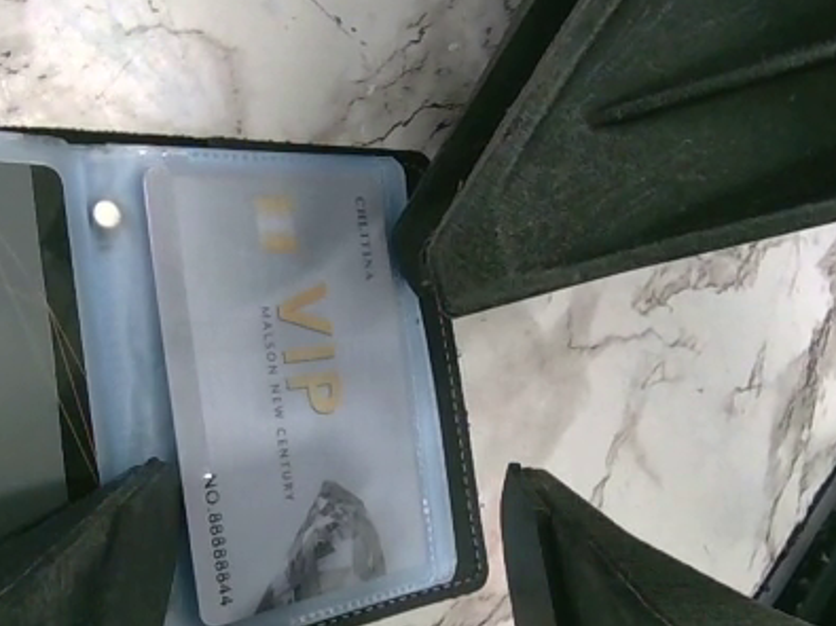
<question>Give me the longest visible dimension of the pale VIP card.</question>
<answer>I make the pale VIP card about 4 inches.</answer>
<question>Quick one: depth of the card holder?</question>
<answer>It's about 6 inches away.</answer>
